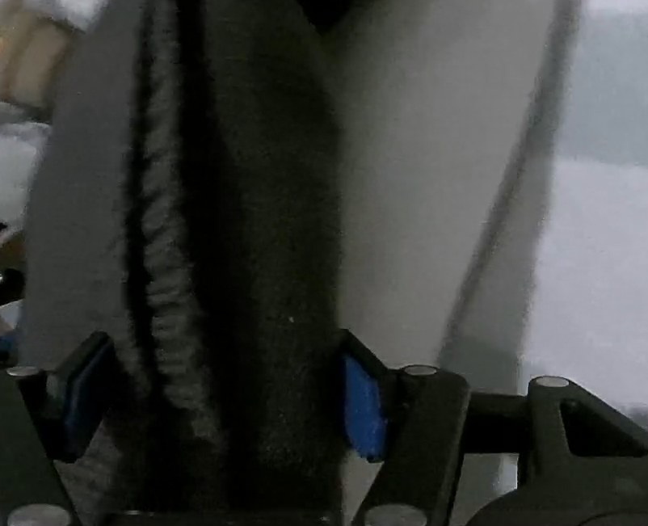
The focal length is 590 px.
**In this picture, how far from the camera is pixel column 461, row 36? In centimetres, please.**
19.6

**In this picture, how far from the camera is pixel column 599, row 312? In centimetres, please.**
17.6

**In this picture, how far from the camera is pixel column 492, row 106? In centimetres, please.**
20.1

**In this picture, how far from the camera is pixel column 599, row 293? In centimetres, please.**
17.8

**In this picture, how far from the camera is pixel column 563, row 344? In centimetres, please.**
18.2

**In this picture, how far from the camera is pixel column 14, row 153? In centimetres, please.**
48.1

